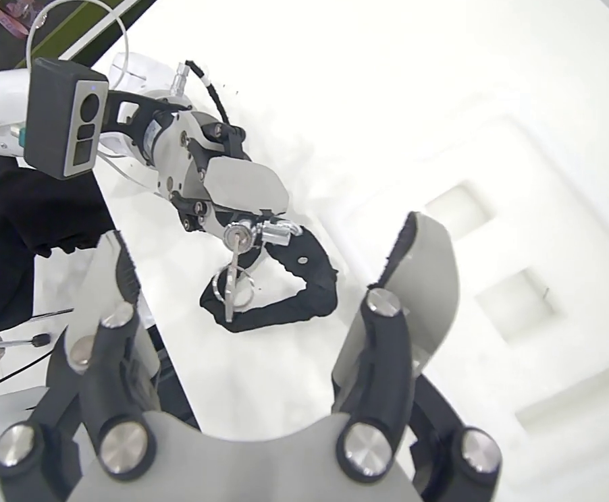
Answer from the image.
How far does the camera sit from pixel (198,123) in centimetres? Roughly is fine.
23 centimeters
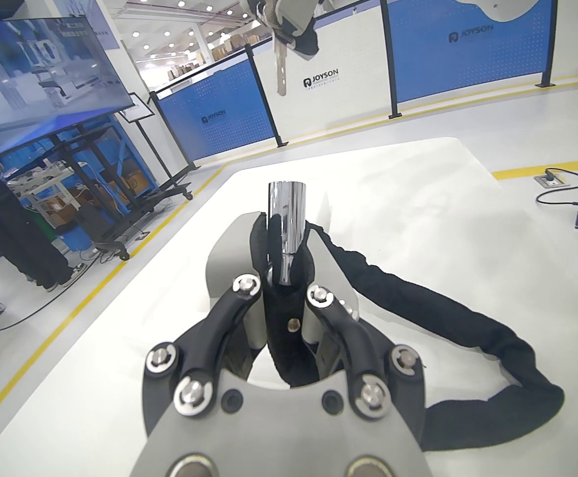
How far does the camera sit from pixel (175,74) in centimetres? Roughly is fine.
371 centimeters
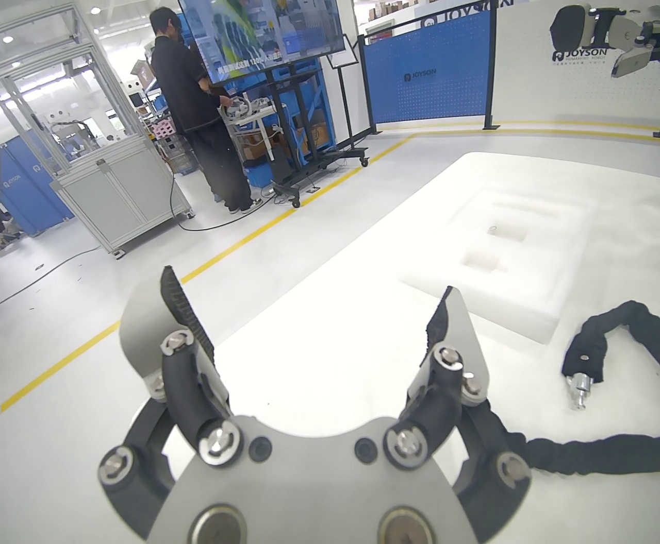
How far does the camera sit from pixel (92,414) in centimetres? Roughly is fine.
112 centimeters
